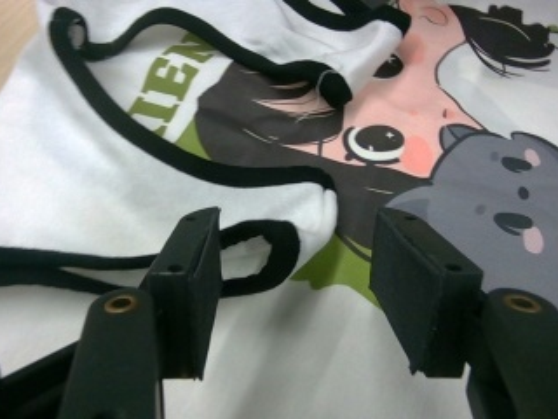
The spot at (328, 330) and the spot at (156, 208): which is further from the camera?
the spot at (156, 208)
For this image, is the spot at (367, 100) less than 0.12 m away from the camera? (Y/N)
N
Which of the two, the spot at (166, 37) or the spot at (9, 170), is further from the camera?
the spot at (166, 37)
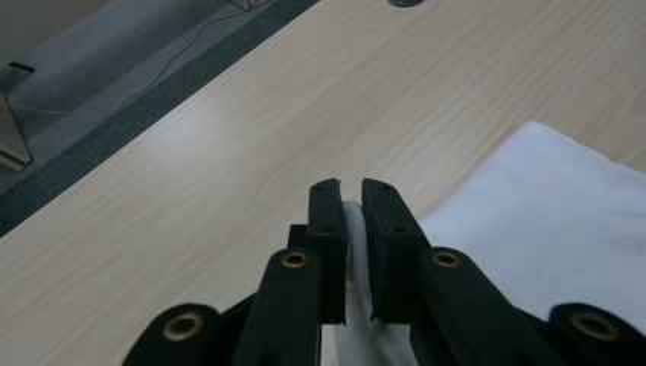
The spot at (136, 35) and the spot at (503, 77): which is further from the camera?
the spot at (136, 35)
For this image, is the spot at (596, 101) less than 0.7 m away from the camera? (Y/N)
Y
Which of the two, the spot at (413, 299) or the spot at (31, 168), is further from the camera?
the spot at (31, 168)
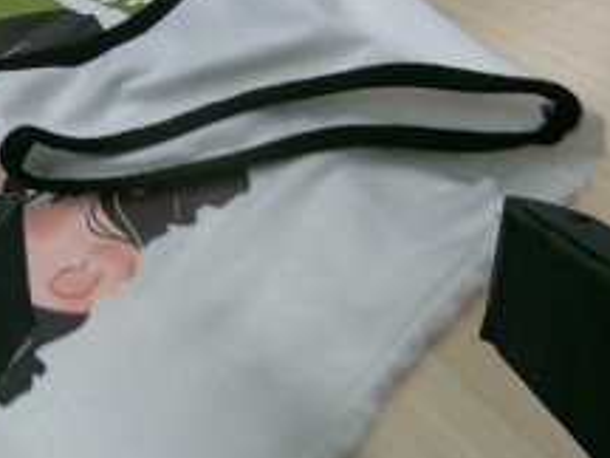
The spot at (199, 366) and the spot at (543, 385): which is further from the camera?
the spot at (199, 366)
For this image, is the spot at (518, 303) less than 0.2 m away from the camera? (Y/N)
Y
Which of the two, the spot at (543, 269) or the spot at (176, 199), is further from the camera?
the spot at (176, 199)
